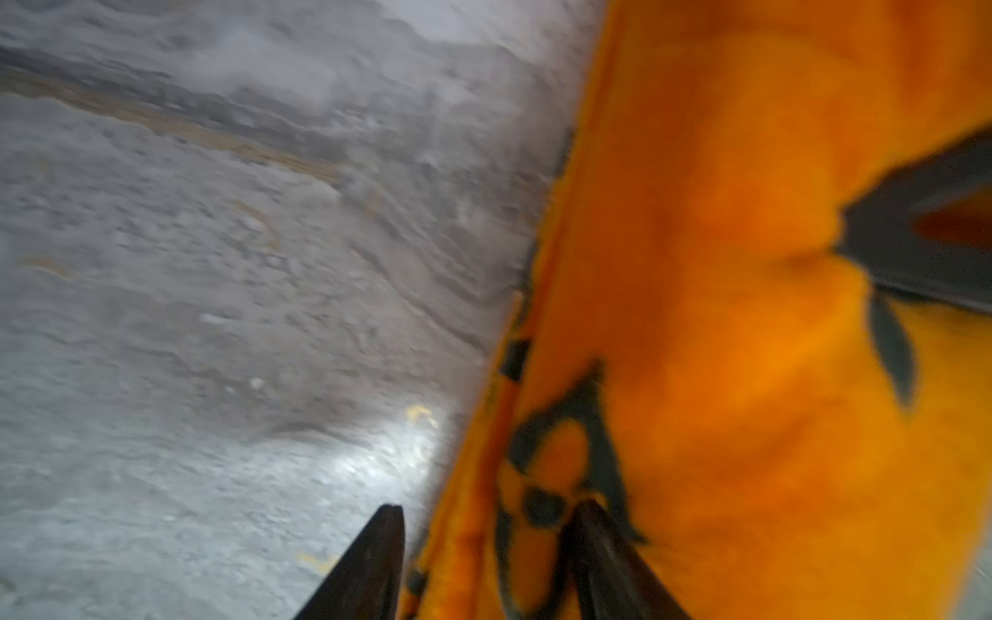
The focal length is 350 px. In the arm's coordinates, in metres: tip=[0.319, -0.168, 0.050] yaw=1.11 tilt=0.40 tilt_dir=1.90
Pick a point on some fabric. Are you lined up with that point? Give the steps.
Fabric: at (818, 97)
Spot straight below the gripper: (491, 506)
Offset right in the picture ≈ 0.063 m
Offset up in the picture ≈ 0.094 m
Picture right, in the arm's axes = (cos(yaw), sin(yaw)) = (cos(1.11), sin(1.11)) = (0.445, 0.896)
Picture up, in the arm's axes = (-sin(yaw), cos(yaw)) = (-0.896, 0.445)
Move = offset right × picture right + offset up × picture up = 0.063 × (0.445, 0.896) + 0.094 × (-0.896, 0.445) = (-0.056, 0.098) m
Target = tip + move = (0.319, -0.168) + (-0.056, 0.098) = (0.263, -0.070) m
Distance to move = √((-0.056)² + 0.098²) = 0.113 m
Lined up (within 0.02 m)? 0.113 ≥ 0.02, so no
